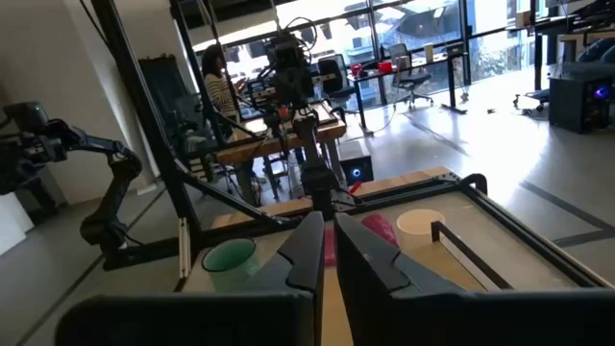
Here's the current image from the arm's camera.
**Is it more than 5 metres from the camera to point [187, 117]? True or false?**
false

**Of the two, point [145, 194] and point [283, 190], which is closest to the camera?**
point [283, 190]

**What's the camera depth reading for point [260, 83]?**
about 0.63 metres

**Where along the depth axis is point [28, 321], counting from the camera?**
about 2.07 metres

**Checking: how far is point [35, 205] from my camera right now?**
about 3.80 metres

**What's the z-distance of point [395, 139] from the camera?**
about 3.47 metres

